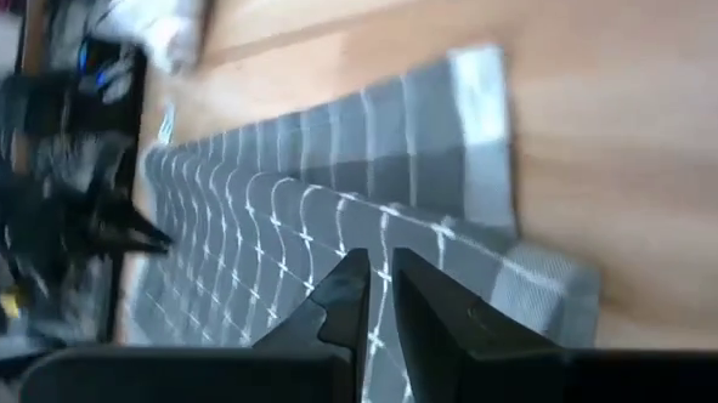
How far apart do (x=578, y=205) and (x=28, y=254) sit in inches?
17.12

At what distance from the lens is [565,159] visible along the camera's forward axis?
14.9 cm

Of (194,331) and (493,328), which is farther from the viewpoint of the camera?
(194,331)

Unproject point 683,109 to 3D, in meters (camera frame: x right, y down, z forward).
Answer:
(0.101, -0.029, 0.125)

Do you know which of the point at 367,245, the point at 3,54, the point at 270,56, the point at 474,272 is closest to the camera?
the point at 474,272

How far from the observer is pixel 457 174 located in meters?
0.180

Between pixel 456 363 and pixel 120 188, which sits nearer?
pixel 456 363

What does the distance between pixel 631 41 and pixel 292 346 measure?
15.0 centimetres

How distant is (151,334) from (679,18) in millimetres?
529

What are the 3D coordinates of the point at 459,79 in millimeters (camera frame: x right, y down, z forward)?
(46, -56, 183)

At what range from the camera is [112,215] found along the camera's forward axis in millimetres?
393

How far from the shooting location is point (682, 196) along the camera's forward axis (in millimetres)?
124

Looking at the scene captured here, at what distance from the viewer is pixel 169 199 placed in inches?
17.44

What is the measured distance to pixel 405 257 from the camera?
98 mm

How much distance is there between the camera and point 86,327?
0.631m

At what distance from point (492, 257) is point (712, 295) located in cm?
6.1

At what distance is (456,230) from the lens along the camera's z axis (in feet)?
0.520

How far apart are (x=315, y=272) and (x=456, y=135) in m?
0.119

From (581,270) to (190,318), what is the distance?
36.0cm

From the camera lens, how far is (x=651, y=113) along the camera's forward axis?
0.131 meters

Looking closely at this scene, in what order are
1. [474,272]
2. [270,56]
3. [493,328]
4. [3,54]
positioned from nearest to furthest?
[493,328], [474,272], [270,56], [3,54]

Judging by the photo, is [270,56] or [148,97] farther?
[148,97]

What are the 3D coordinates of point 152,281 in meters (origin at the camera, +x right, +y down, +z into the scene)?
(-0.253, 0.097, 0.474)
